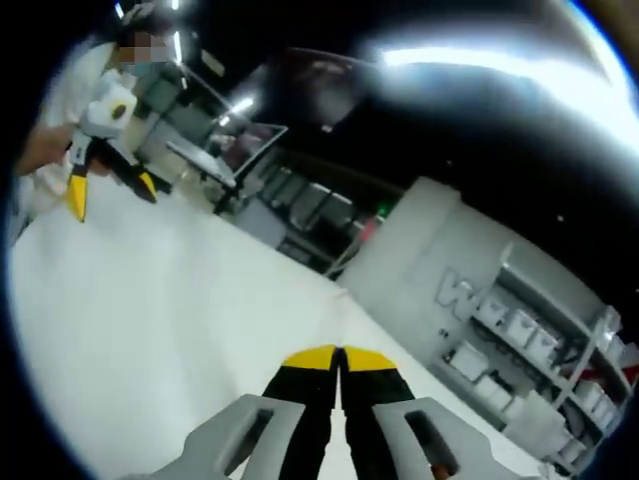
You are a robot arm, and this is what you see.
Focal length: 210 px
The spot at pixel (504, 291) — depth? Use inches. I'd say 70.2 in.
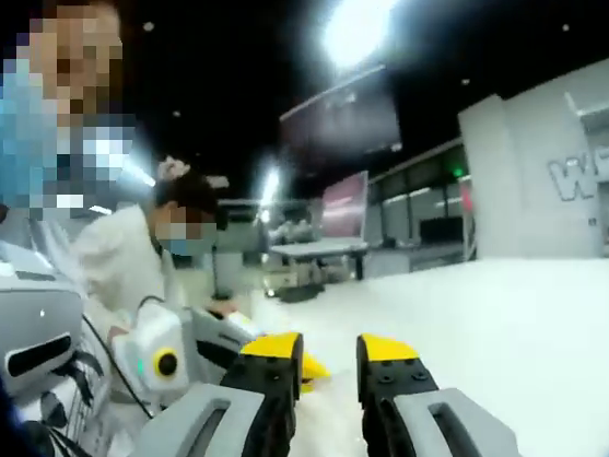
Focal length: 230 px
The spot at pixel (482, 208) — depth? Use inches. I'd say 82.9 in.
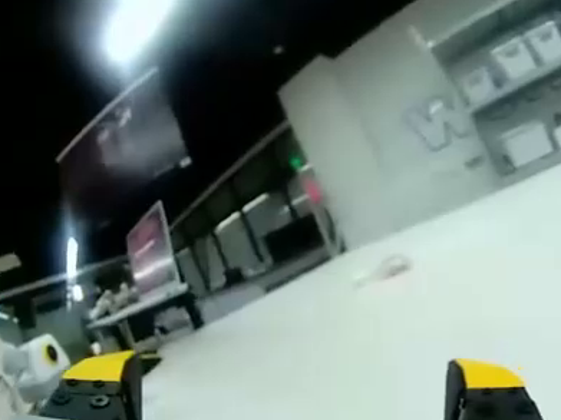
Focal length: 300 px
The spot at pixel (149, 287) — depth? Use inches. I'd say 34.8 in.
